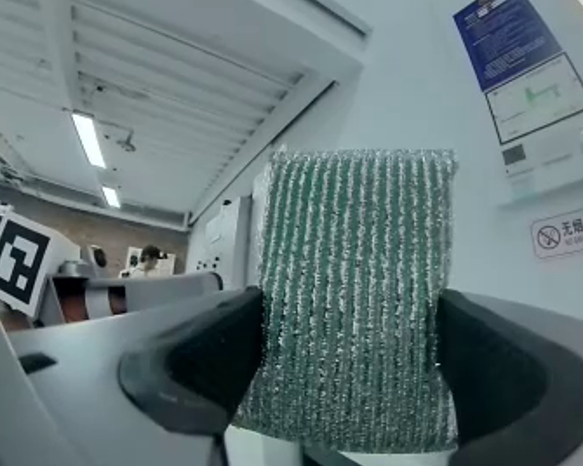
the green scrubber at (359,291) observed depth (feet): 0.3
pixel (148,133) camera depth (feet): 8.6
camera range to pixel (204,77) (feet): 6.0
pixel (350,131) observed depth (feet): 4.4
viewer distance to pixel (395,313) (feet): 0.3
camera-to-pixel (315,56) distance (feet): 4.1
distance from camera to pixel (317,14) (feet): 3.7
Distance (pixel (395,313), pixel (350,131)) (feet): 4.6
